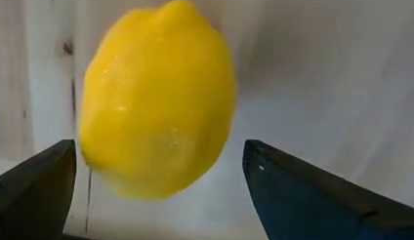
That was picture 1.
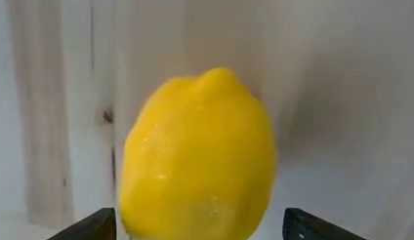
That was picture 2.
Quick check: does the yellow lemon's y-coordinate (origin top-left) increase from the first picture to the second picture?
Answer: yes
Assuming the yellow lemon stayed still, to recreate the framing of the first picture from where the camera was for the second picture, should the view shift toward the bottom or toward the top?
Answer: toward the bottom
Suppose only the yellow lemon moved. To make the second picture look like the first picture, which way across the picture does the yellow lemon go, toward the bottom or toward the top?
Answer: toward the top
